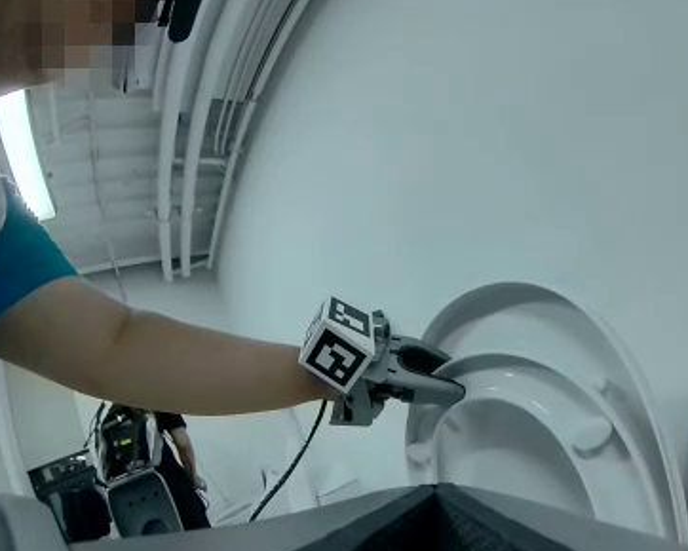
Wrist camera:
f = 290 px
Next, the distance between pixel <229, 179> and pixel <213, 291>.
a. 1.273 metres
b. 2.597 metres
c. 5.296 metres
a

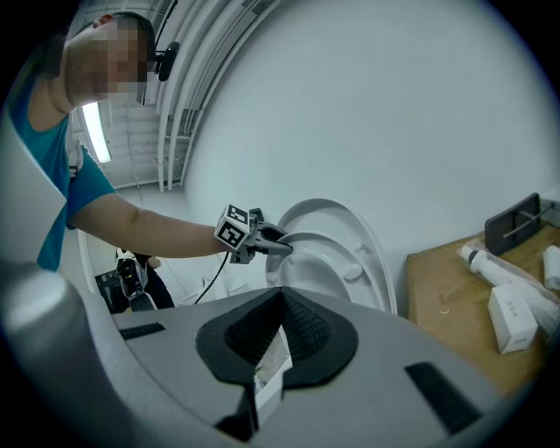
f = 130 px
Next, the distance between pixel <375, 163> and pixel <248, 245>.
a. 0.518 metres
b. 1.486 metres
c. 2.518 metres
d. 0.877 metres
a

